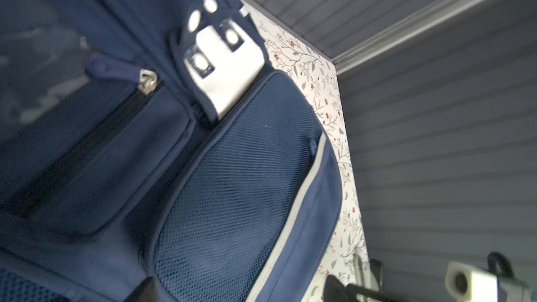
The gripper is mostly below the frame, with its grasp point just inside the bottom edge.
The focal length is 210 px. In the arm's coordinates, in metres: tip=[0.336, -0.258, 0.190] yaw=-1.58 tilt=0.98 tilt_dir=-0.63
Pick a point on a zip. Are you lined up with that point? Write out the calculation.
Zip: pixel (106, 68)
Spot straight below the gripper: (180, 272)
Error right in the image ≈ -0.056 m
Error up in the image ≈ 0.110 m
Image right, in the arm's axes = (cos(yaw), sin(yaw)) = (cos(-1.58), sin(-1.58)) = (-0.009, -1.000)
Image up, in the arm's axes = (-sin(yaw), cos(yaw)) = (1.000, -0.009)
Move = error right · image right + error up · image up = -0.056 · (-0.009, -1.000) + 0.110 · (1.000, -0.009) = (0.111, 0.055) m
Goal = tip + move = (0.336, -0.258) + (0.111, 0.055) = (0.447, -0.203) m
Length of the move = √(0.111² + 0.055²) = 0.124 m
Lined up (within 0.02 m)? 0.124 ≥ 0.02, so no
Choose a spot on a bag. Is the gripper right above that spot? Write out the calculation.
Bag: pixel (117, 169)
Spot straight below the gripper: (180, 272)
Error right in the image ≈ -0.043 m
Error up in the image ≈ 0.055 m
Image right, in the arm's axes = (cos(yaw), sin(yaw)) = (cos(-1.58), sin(-1.58)) = (-0.009, -1.000)
Image up, in the arm's axes = (-sin(yaw), cos(yaw)) = (1.000, -0.009)
Move = error right · image right + error up · image up = -0.043 · (-0.009, -1.000) + 0.055 · (1.000, -0.009) = (0.055, 0.043) m
Goal = tip + move = (0.336, -0.258) + (0.055, 0.043) = (0.391, -0.215) m
Length of the move = √(0.055² + 0.043²) = 0.070 m
Lined up (within 0.02 m)? 0.070 ≥ 0.02, so no
